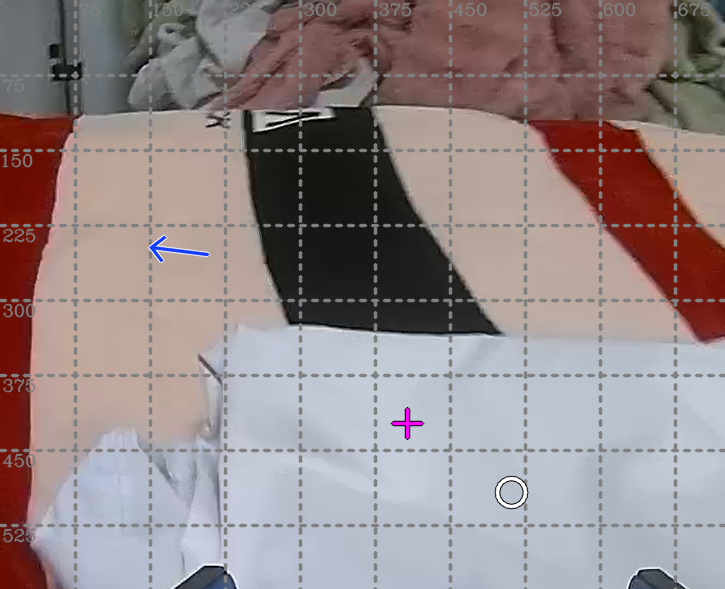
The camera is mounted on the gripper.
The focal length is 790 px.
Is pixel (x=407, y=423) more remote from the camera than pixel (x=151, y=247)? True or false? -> False
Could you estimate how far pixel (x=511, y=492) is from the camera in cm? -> 20.3 centimetres
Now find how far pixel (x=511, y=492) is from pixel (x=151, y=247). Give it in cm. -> 24.2 centimetres
